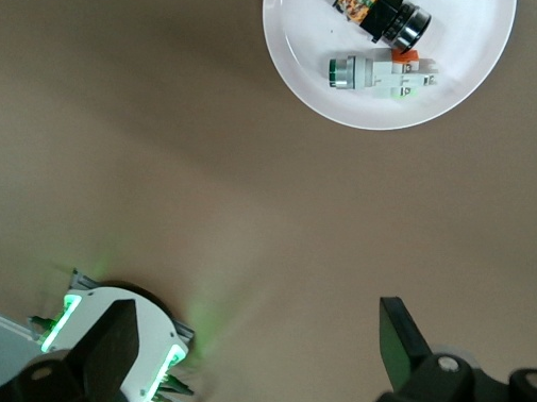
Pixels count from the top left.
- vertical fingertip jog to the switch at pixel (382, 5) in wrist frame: 15.0 cm up.
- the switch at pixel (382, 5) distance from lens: 29.0 cm.
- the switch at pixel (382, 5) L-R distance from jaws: 8.1 cm to the right.
